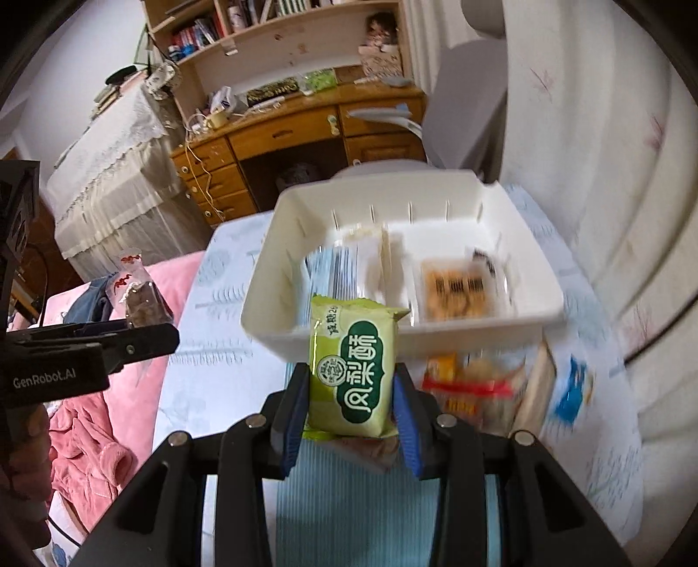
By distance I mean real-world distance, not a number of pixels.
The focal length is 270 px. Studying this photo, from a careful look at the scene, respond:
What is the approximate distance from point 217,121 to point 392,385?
1310 mm

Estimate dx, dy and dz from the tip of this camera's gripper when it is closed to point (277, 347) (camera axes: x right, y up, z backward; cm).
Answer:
(-7.5, -1.2, -13.6)

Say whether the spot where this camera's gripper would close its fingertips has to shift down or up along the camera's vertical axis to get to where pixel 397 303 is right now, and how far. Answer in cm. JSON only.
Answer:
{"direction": "up", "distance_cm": 3.3}

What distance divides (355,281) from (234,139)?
3.429 ft

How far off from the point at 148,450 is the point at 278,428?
568 millimetres

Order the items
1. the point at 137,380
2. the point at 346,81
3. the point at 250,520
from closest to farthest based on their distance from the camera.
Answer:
the point at 250,520 → the point at 137,380 → the point at 346,81

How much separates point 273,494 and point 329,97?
3.983ft

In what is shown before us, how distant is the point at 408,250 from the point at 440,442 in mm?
329

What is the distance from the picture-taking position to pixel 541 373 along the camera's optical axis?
0.207 meters

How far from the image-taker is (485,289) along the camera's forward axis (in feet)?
0.876

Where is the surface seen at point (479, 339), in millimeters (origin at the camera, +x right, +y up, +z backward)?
(131, -40, -247)

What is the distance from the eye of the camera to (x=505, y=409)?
19.8 centimetres

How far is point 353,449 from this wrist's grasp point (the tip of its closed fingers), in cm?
10.6

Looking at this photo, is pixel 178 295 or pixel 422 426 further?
pixel 178 295

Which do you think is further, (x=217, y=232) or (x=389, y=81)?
(x=389, y=81)

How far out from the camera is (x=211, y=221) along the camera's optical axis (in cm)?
126.9

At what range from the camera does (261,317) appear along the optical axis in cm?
26.7

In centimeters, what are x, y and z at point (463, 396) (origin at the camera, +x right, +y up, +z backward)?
(8.9, -7.5, -18.7)

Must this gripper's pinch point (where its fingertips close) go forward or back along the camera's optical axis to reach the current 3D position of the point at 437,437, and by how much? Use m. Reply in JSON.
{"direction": "back", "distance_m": 0.056}

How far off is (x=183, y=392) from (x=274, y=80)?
1.562 m

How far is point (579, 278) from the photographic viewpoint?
11.61 inches

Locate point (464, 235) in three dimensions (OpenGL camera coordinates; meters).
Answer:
(0.175, 0.099, -0.374)

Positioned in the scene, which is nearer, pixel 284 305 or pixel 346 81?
pixel 284 305

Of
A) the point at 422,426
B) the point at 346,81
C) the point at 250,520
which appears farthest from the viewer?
the point at 346,81

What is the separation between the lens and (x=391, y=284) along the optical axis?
1.128 feet

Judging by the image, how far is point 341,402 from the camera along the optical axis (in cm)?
10.9

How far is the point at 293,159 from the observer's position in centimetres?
144.6
